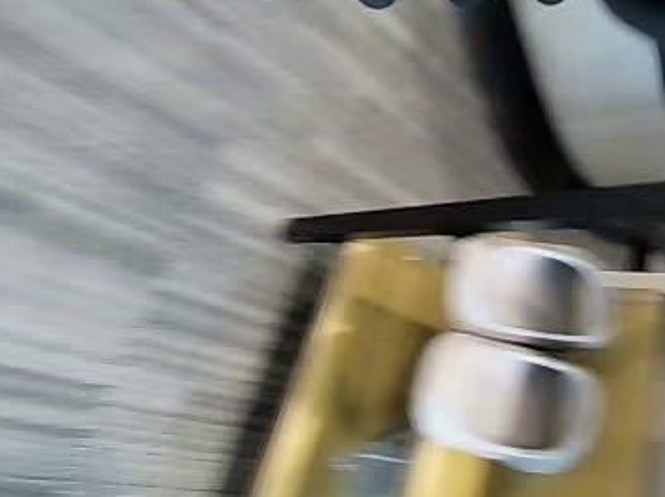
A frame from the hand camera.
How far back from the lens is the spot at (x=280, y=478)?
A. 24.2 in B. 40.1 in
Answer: A. 24.2 in
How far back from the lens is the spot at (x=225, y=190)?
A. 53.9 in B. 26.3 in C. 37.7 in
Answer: B. 26.3 in
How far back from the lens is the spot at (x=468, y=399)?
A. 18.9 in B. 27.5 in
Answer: A. 18.9 in
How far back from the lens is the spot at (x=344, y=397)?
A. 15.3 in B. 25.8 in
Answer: B. 25.8 in
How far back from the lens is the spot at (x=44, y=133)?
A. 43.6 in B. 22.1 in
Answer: B. 22.1 in
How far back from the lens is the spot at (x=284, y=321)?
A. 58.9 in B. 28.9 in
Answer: B. 28.9 in
